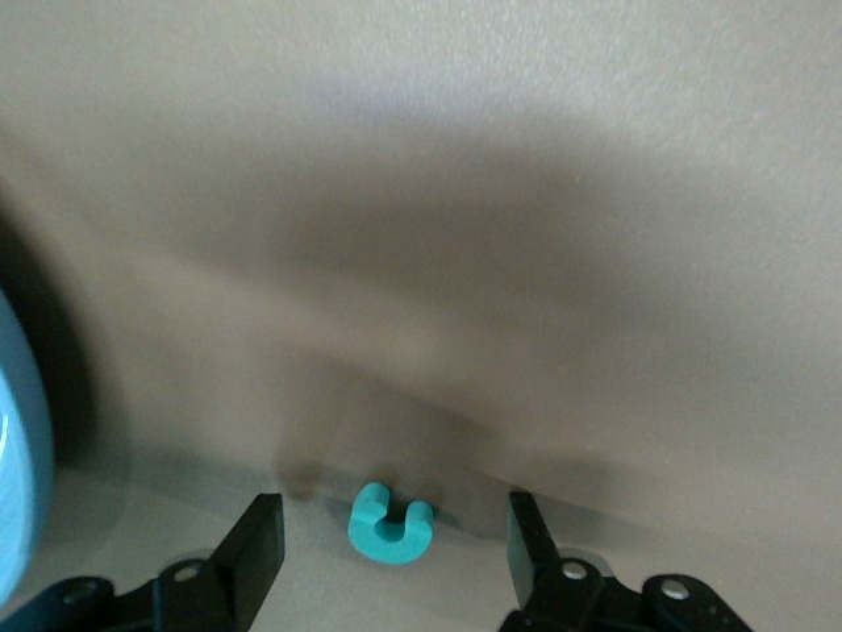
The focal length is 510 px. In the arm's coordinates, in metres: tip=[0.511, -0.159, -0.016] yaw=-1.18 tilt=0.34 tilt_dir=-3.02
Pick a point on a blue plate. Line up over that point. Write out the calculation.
Blue plate: pixel (24, 418)
Spot straight below the gripper: (393, 514)
Error right in the picture ≈ -0.081 m
Error up in the picture ≈ 0.056 m
Picture right, in the arm's axes = (cos(yaw), sin(yaw)) = (cos(-1.18), sin(-1.18)) = (0.381, -0.925)
Picture up, in the arm's axes = (-sin(yaw), cos(yaw)) = (0.925, 0.381)
Move = error right × picture right + error up × picture up = -0.081 × (0.381, -0.925) + 0.056 × (0.925, 0.381) = (0.021, 0.096) m
Goal = tip + move = (0.511, -0.159) + (0.021, 0.096) = (0.532, -0.063) m
Length of the move = √(0.021² + 0.096²) = 0.098 m
Lined up already (within 0.02 m)? 0.098 ≥ 0.02, so no
